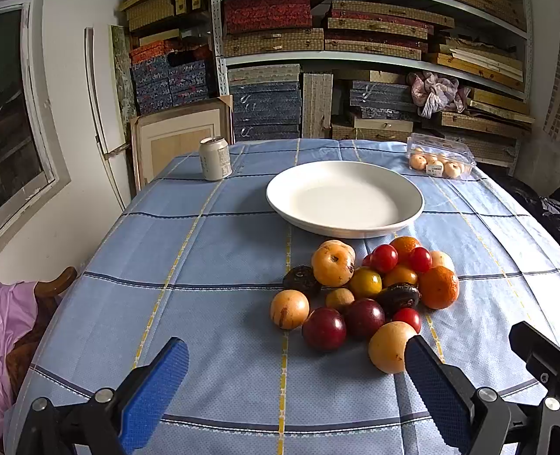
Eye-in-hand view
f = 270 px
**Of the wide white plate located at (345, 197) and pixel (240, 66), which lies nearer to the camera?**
wide white plate located at (345, 197)

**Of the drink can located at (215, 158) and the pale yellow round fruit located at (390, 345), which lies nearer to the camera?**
pale yellow round fruit

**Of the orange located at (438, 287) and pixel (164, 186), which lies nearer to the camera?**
orange located at (438, 287)

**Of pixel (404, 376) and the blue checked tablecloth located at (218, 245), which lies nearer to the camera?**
pixel (404, 376)

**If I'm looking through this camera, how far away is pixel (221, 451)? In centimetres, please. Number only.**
15.5

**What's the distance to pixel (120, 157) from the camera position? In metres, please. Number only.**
1.430

